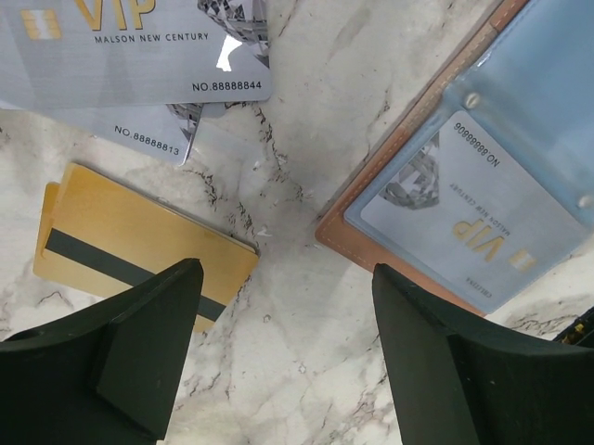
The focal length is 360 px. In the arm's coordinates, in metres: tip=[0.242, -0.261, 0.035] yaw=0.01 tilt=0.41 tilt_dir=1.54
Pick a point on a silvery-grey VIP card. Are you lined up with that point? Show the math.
Silvery-grey VIP card: at (89, 53)
Where the gripper would land: (284, 246)
Gap right in the image ≈ -0.066 m
Gap up in the image ≈ 0.082 m
Image right, in the arm's axes = (cos(yaw), sin(yaw)) = (cos(0.01), sin(0.01)) = (1.000, 0.010)
Image up, in the arm's axes = (-sin(yaw), cos(yaw)) = (-0.010, 1.000)
Move = gap right · image right + gap up · image up = -0.066 · (1.000, 0.010) + 0.082 · (-0.010, 1.000) = (-0.067, 0.081) m
Goal = tip + move = (0.242, -0.261) + (-0.067, 0.081) = (0.175, -0.180) m
Length of the move = √((-0.067)² + 0.081²) = 0.105 m
Lined up (within 0.02 m)? 0.105 ≥ 0.02, so no
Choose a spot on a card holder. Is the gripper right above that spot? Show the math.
Card holder: at (481, 203)
Where the gripper would land: (284, 246)
Gap right in the image ≈ 0.079 m
Gap up in the image ≈ 0.026 m
Image right, in the arm's axes = (cos(yaw), sin(yaw)) = (cos(0.01), sin(0.01)) = (1.000, 0.010)
Image up, in the arm's axes = (-sin(yaw), cos(yaw)) = (-0.010, 1.000)
Move = gap right · image right + gap up · image up = 0.079 · (1.000, 0.010) + 0.026 · (-0.010, 1.000) = (0.079, 0.027) m
Goal = tip + move = (0.242, -0.261) + (0.079, 0.027) = (0.321, -0.234) m
Length of the move = √(0.079² + 0.027²) = 0.083 m
Lined up (within 0.02 m)? 0.083 ≥ 0.02, so no
